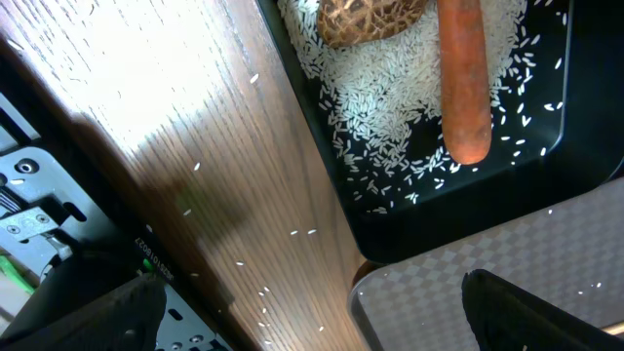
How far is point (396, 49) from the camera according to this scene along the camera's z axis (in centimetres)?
18.8

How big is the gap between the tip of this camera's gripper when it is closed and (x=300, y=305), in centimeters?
23.0

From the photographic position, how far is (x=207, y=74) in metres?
0.19

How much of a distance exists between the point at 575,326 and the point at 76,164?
0.23 meters

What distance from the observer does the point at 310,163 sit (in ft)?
0.74

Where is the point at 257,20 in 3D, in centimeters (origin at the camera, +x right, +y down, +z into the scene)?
(-3.1, -8.6, 17.5)

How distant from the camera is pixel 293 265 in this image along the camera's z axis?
0.905 ft

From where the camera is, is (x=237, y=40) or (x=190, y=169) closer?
(x=237, y=40)

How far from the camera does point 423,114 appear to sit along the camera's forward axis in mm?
214

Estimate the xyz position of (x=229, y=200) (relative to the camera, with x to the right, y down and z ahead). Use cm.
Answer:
(-6.2, 1.8, 23.3)

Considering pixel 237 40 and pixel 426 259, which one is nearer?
pixel 237 40

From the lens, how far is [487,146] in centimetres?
20.2

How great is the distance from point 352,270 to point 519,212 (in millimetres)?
143

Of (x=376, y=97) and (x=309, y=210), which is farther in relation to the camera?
(x=309, y=210)

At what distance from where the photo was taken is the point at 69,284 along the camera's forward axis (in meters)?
0.19

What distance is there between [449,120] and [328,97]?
0.256ft

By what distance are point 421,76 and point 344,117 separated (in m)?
0.06

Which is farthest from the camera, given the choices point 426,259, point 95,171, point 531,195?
point 426,259

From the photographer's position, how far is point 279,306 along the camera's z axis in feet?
0.99

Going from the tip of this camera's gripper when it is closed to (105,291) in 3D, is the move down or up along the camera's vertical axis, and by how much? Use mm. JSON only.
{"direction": "down", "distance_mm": 36}

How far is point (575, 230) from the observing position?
0.29 m

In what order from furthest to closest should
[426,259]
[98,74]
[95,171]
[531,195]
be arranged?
[426,259], [531,195], [95,171], [98,74]

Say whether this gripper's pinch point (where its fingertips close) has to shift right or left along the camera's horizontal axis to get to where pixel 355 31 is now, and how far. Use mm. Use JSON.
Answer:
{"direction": "right", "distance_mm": 22}

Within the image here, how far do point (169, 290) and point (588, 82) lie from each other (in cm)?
32.2

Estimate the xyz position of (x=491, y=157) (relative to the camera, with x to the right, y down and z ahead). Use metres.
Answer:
(0.136, -0.014, 0.241)

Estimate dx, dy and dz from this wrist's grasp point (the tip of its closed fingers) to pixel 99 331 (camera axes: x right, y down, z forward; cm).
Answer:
(-4.5, 0.0, -2.8)

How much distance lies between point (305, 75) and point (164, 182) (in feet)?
0.40
